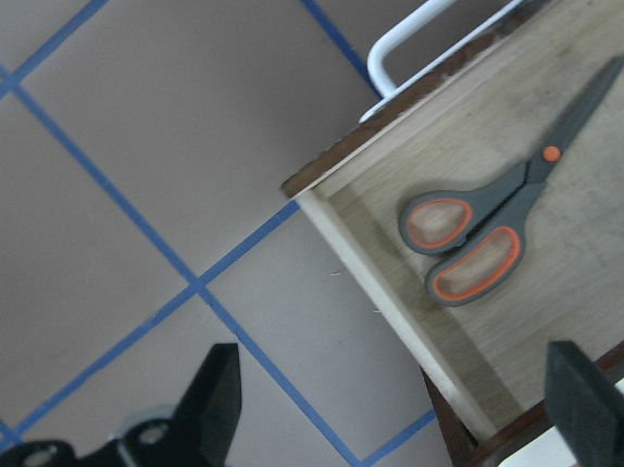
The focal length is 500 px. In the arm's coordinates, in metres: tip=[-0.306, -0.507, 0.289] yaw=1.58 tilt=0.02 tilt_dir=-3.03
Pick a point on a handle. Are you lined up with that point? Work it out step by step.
Handle: pixel (460, 279)
Spot straight below the gripper: (373, 290)
Error right in the image ≈ 0.057 m
Error up in the image ≈ -0.003 m
Image right, in the arm's axes = (cos(yaw), sin(yaw)) = (cos(1.58), sin(1.58)) = (-0.009, 1.000)
Image up, in the arm's axes = (-sin(yaw), cos(yaw)) = (-1.000, -0.009)
Move = error right × image right + error up × image up = 0.057 × (-0.009, 1.000) + (-0.003) × (-1.000, -0.009) = (0.002, 0.057) m
New position = tip + move = (-0.306, -0.507) + (0.002, 0.057) = (-0.304, -0.450) m
Length of the move = √(0.002² + 0.057²) = 0.057 m
Lined up (within 0.02 m)? 0.057 ≥ 0.02, so no
